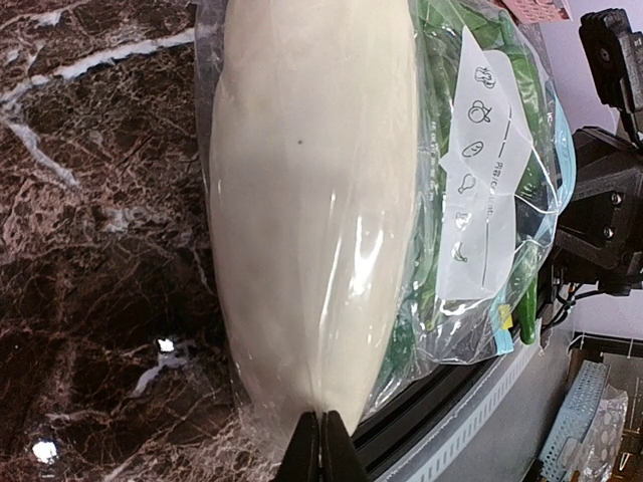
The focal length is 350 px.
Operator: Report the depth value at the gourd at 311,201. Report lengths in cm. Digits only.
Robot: 8.7
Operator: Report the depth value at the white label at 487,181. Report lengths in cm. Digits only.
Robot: 12.0
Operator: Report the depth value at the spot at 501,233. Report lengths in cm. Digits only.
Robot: 12.8
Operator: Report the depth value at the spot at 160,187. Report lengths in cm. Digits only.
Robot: 11.3
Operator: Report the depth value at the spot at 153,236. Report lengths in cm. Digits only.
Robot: 11.2
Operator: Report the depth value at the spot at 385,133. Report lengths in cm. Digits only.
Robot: 9.3
